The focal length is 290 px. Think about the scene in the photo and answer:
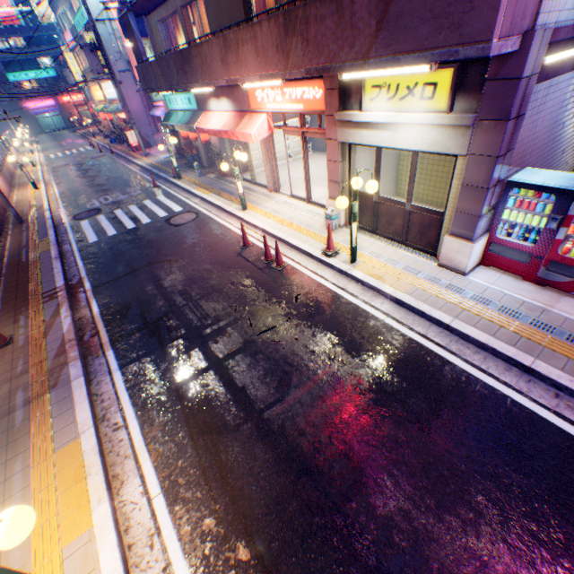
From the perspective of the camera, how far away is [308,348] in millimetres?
5965

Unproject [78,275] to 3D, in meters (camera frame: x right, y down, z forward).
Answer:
(-7.02, -0.38, 9.66)

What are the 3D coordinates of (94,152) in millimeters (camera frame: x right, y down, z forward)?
(-20654, -14492, 30812)

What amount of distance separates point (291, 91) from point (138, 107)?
23327 mm

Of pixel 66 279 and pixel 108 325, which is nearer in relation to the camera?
pixel 108 325

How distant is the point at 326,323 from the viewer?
21.2 feet

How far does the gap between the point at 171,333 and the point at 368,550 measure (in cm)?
546

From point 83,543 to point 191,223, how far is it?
10.3 m

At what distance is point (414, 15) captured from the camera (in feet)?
14.8

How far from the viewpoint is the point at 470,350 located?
5.41 m

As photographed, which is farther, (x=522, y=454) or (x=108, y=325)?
(x=108, y=325)

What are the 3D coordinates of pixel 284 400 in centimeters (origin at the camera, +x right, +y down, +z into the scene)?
(-4, 202, 511)

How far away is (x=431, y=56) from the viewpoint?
4.58 m

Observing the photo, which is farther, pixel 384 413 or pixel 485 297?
pixel 485 297

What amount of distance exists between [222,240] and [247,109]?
517 cm

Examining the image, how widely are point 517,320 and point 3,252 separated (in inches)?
671

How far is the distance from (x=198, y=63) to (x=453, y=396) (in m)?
12.6

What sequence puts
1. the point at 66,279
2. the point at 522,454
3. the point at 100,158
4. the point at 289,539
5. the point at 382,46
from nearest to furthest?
the point at 289,539
the point at 522,454
the point at 382,46
the point at 66,279
the point at 100,158

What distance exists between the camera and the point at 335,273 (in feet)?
25.8

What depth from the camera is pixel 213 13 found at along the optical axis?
10.4m

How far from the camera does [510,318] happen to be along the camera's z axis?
5621 mm

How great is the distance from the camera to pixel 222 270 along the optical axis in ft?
28.8

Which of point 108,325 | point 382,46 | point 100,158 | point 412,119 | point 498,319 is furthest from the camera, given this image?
point 100,158
